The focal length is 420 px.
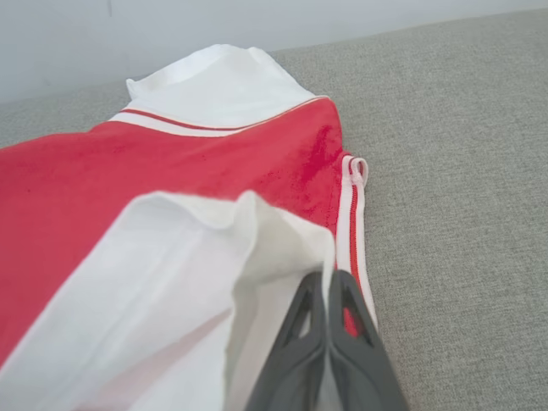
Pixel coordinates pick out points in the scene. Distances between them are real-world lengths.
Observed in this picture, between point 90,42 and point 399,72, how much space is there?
14.67 inches

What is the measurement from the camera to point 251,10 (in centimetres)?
49.3

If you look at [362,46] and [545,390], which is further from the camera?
[362,46]

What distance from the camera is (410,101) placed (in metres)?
0.277

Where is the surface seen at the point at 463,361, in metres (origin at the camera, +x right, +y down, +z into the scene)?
(0.081, 0.066, 0.161)

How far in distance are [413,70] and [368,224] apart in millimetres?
147

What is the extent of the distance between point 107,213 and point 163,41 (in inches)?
13.12

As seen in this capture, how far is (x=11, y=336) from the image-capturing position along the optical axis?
0.675 feet

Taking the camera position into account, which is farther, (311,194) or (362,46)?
(362,46)

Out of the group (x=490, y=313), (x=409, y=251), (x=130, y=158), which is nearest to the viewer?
(x=490, y=313)

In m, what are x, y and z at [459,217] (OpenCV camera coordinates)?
(0.097, 0.005, 0.208)

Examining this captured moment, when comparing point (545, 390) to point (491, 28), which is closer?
point (545, 390)

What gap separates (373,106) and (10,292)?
23.2 centimetres

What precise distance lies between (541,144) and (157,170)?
226mm

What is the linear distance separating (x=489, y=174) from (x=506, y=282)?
7.0cm

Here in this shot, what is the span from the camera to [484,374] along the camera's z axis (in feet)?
0.514

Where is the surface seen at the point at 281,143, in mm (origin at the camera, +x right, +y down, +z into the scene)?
(5, -34, 243)

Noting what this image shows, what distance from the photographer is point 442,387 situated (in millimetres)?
157

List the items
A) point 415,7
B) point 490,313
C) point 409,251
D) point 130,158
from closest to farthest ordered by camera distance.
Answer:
point 490,313, point 409,251, point 130,158, point 415,7

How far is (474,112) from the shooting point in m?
0.260

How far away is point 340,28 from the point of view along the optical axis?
50.2cm

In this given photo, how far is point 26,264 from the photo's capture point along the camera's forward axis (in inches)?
9.24

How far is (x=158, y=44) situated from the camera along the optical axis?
1.717 feet
